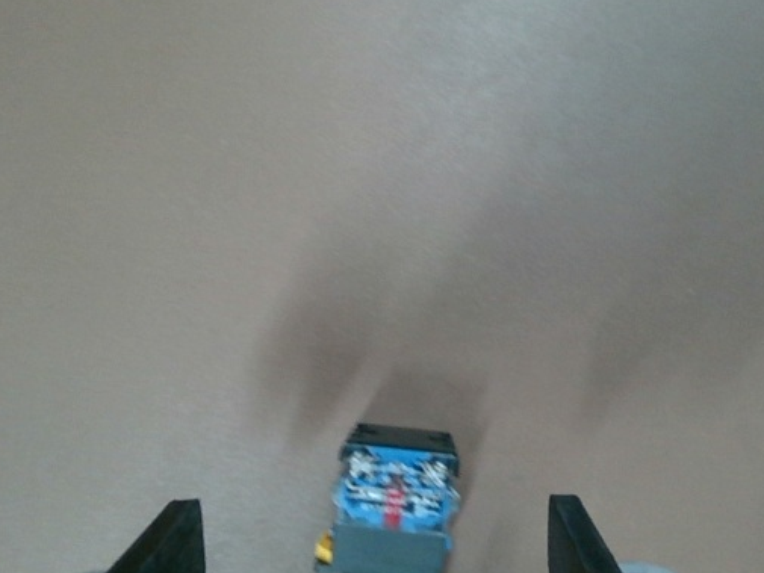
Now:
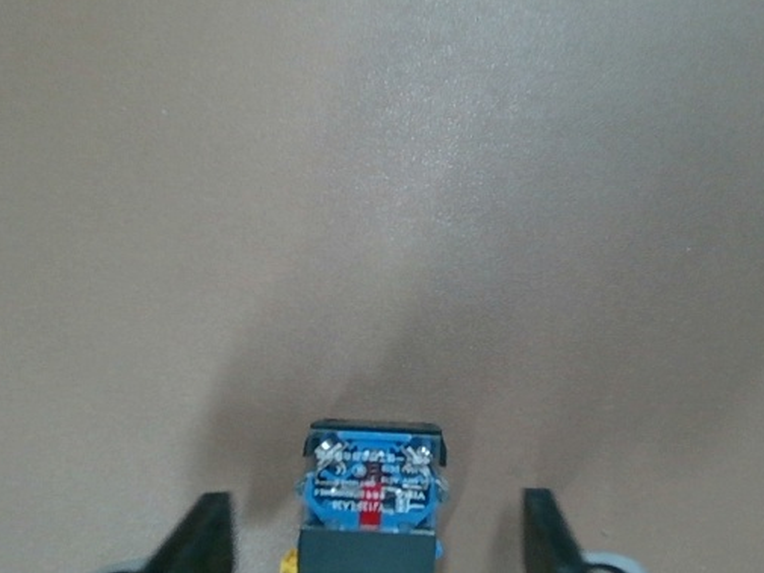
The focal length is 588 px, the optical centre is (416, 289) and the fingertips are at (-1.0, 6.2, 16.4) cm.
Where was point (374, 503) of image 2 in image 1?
[395, 507]
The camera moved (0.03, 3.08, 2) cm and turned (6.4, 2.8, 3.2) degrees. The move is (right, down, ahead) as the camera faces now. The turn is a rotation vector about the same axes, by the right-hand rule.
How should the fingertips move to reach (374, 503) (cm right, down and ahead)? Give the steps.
In image 1: (395, 507)
Lens distortion: small
Without the rotation = (395, 507) rotated by (-6.4, -2.8, -3.2) degrees = (379, 588)
Shift in y = 588 - 503 = 85 px
Pixels from centre = 588 - 289 = 299 px
Depth = (focal length × move down - pixels from centre × move ahead) / shift = (588 × 3.08 - 299 × 2) / 85 = (1811.04 - 598) / 85 = 1213.04 / 85 = 14.3 cm
Right of the camera = (x - centre x) × depth / focal length = (374 - 416) × 14.3 / 588 = -1.0 cm
Down from the camera = (y - centre y) × depth / focal length = (503 - 289) × 14.3 / 588 = 5.2 cm
From the fingertips = (right, down, depth) - fingertips = (-1.0, 5.2, 14.3) - (-1.0, 6.2, 16.4) = (0.0, -1.0, -2.1) cm
Between the fingers? maybe
